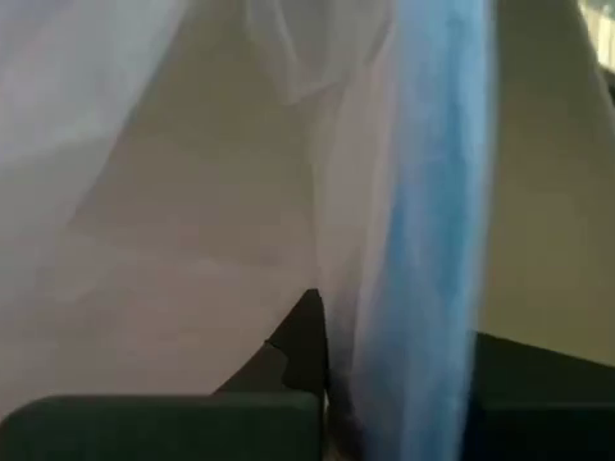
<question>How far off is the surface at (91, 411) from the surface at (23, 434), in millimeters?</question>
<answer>7 mm</answer>
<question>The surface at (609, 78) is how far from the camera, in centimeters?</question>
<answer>44.6 cm</answer>
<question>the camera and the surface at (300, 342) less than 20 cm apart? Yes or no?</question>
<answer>yes</answer>
